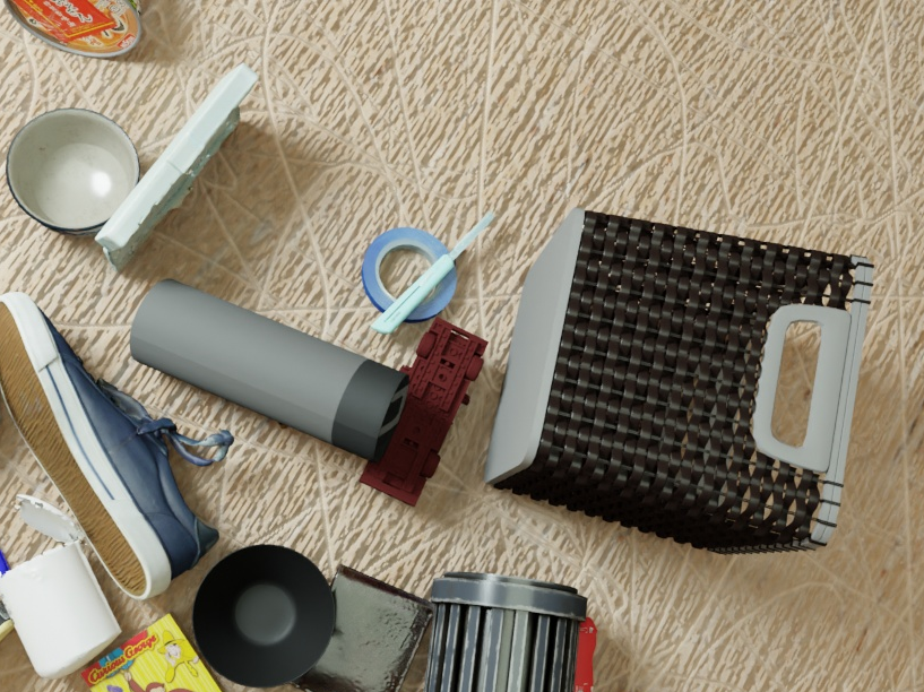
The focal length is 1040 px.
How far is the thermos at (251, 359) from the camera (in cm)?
91.7
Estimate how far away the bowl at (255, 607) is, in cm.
93.2
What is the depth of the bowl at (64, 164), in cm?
95.6
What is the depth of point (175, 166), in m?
0.912
